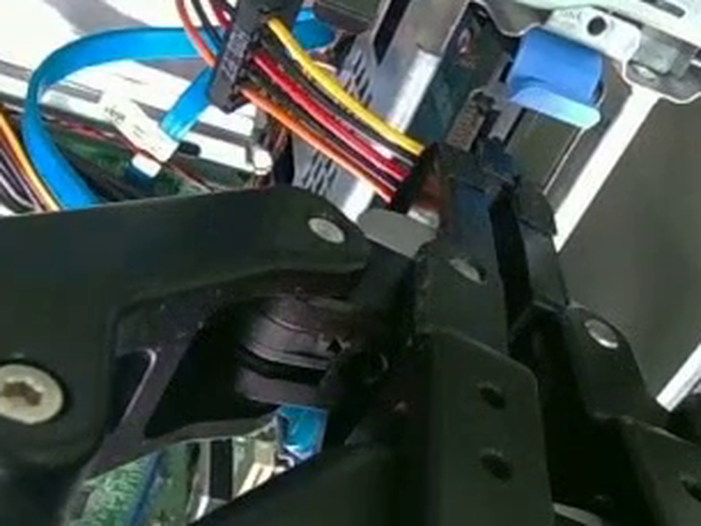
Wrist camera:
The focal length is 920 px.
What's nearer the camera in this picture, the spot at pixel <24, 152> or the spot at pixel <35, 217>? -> the spot at pixel <35, 217>
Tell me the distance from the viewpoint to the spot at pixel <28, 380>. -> 7 cm
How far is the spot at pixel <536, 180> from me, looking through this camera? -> 18 cm
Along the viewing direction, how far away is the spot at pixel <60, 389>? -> 7 cm
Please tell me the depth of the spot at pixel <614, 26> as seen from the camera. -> 15 cm
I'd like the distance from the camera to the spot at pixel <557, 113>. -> 16 cm
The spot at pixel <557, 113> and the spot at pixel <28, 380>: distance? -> 11 cm
